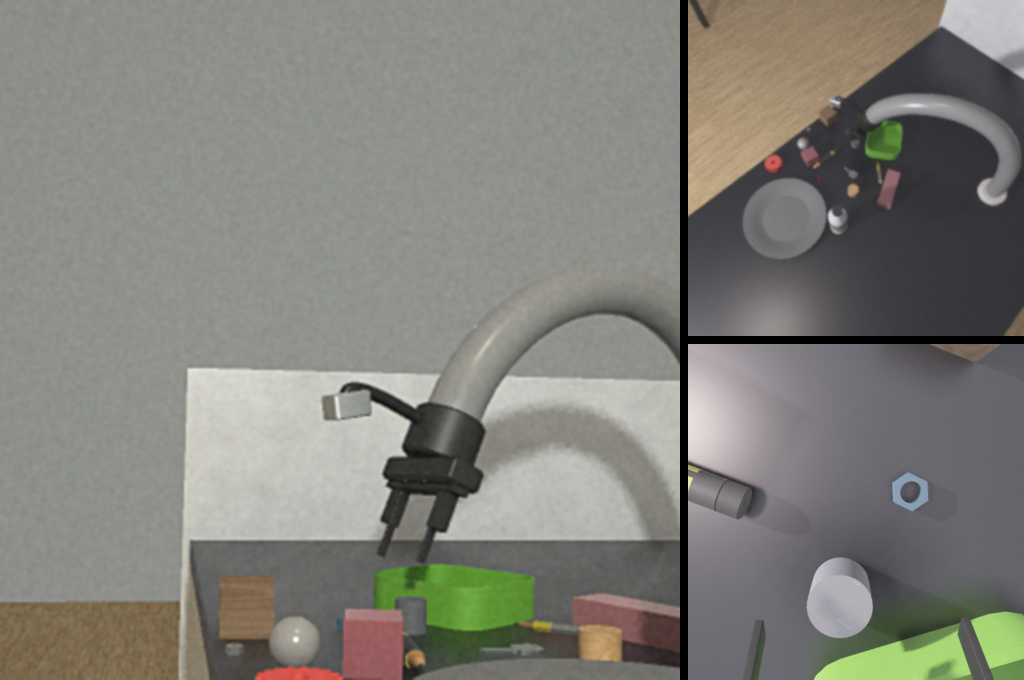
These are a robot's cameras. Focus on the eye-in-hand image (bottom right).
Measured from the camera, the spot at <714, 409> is 7 inches away.
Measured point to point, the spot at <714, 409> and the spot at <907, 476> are 4 inches apart.
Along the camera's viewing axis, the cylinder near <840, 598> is 7 inches out.
